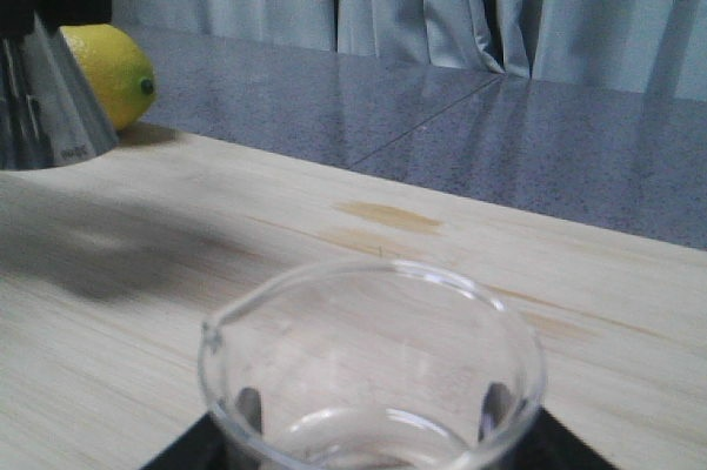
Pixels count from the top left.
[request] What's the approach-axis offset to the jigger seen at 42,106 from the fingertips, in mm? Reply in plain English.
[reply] The forward offset of the jigger seen at 42,106 from the gripper's fingertips along the gripper's axis is 79 mm.
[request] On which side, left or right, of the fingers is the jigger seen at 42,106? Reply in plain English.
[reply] From the hand's current position, the jigger seen at 42,106 is to the left.
